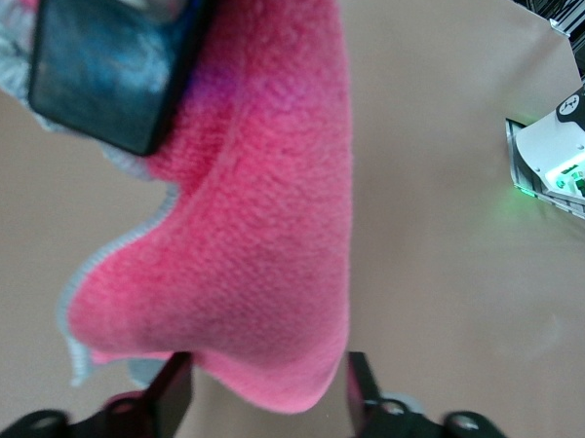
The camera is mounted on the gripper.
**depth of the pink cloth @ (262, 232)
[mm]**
80

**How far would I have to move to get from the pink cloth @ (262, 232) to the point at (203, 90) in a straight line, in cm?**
3.0

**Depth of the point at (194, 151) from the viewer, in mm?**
72

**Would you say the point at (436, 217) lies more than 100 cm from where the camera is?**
Nope

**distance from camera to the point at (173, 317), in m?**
0.096

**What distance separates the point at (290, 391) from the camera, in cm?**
15.3

